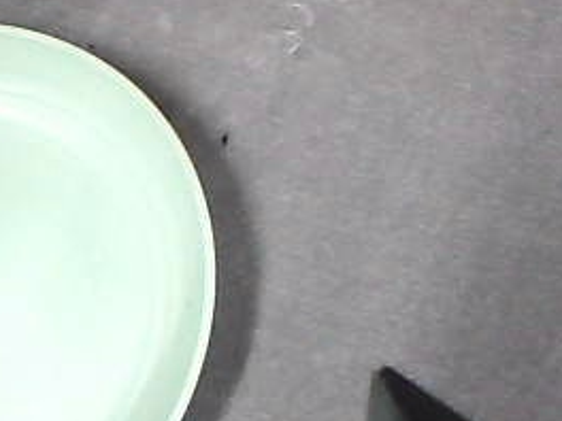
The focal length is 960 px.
Depth reading at the spot at pixel column 522, row 347?
(a) 13 cm
(b) 32 cm
(c) 20 cm
Answer: (b)
Is distance camera to the spot at pixel column 284, row 245 smaller than 10 cm?
(a) Yes
(b) No
Answer: (b)
Can you tell how far the spot at pixel column 292, row 98 is from the camera?
(a) 8 cm
(b) 35 cm
(c) 73 cm
(d) 17 cm
Answer: (b)
distance camera the spot at pixel column 279, row 49
(a) 59 cm
(b) 36 cm
Answer: (b)
What's the 3D distance the spot at pixel column 279, row 49 to the spot at pixel column 284, row 245?
(a) 31 cm
(b) 15 cm
(c) 8 cm
(d) 62 cm
Answer: (c)
What's the distance to the spot at pixel column 277, row 169 from the camera position?
(a) 8 cm
(b) 16 cm
(c) 73 cm
(d) 34 cm
Answer: (d)
depth from camera for the spot at pixel column 445, row 358
(a) 72 cm
(b) 32 cm
(c) 21 cm
(d) 48 cm
Answer: (b)
What's the as-the-crow-flies distance from the spot at pixel column 445, row 358 to the spot at pixel column 292, row 98?
(a) 42 cm
(b) 21 cm
(c) 11 cm
Answer: (c)
